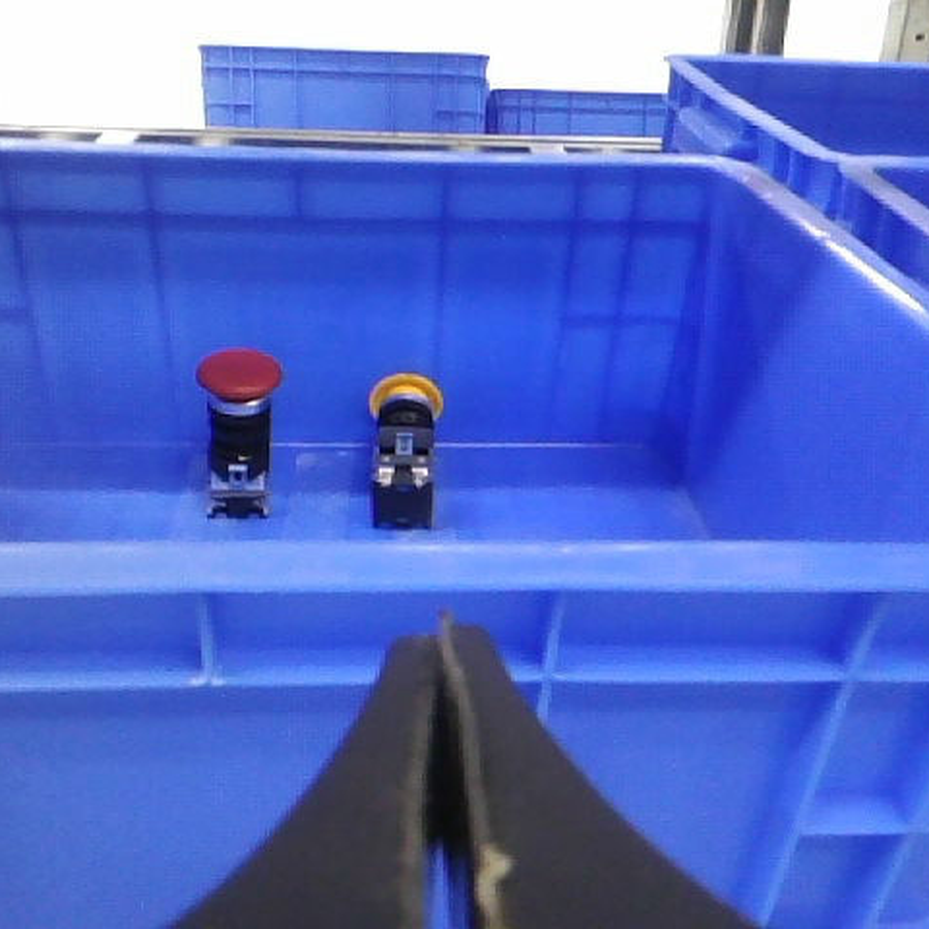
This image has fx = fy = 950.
Which half of the frame is the worse place to drop a tool that must not touch the dark red button at (240, 376), left or right?
Answer: left
Does the part of the crate at (266, 88) fall inside the left half of the frame?
Answer: yes
